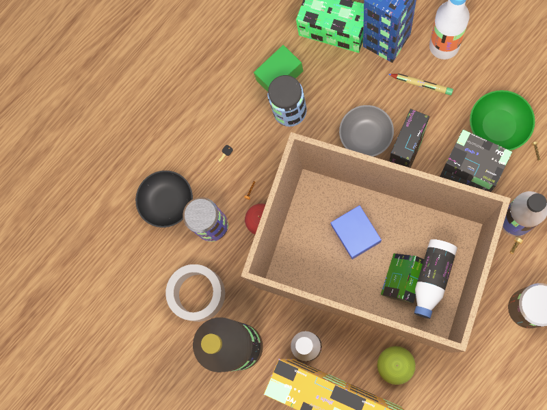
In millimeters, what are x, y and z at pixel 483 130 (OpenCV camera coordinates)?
(408, -144, 1529)

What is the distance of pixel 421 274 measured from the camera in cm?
140.4

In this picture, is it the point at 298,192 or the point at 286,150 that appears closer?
the point at 286,150

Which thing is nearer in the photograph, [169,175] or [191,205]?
[191,205]

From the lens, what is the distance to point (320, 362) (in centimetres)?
148.1

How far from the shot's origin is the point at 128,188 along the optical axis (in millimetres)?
1585

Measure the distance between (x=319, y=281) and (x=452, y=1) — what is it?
22.24 inches

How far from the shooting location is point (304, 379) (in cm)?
117.6

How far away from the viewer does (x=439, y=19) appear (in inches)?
56.34

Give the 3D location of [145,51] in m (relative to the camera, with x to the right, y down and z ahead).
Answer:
(-0.265, -0.319, 1.638)

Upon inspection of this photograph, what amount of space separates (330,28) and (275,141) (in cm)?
24.5

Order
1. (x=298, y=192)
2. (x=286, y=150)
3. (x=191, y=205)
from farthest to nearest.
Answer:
(x=298, y=192) → (x=191, y=205) → (x=286, y=150)

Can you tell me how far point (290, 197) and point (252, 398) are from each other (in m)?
0.39

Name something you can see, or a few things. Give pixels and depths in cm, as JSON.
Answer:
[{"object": "box", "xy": [476, 162], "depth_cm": 134.9}, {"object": "bottle", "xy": [306, 346], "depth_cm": 136.8}, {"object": "block", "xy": [278, 67], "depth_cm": 154.8}]

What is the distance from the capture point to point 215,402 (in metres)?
1.49

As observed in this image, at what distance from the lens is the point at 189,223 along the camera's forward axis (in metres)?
1.43

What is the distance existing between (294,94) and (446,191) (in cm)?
33.4

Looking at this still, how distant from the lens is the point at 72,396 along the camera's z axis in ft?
4.98
